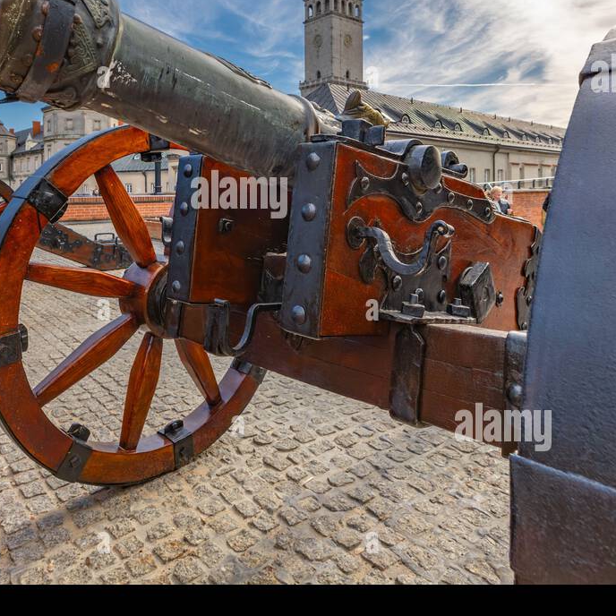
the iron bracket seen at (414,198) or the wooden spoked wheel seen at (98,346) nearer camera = iron bracket
